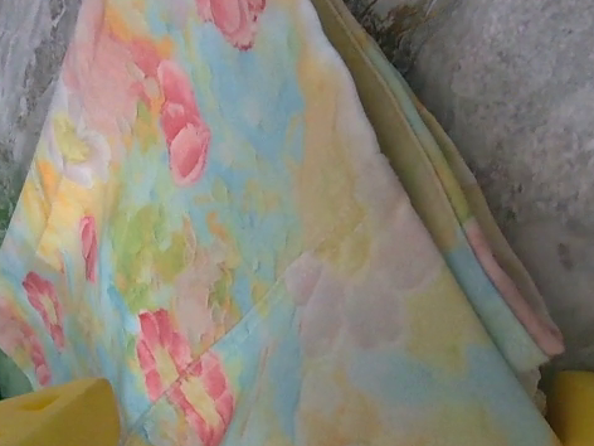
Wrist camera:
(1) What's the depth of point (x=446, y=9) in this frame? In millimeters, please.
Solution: ~100 mm.
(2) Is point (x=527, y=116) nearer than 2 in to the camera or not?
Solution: No.
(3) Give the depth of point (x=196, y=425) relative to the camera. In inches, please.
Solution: ~7.0 in.
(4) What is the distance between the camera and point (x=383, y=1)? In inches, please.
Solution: ~4.4 in.
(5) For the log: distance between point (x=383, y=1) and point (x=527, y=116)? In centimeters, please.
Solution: ~4.4 cm.
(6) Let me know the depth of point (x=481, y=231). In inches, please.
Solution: ~3.6 in.
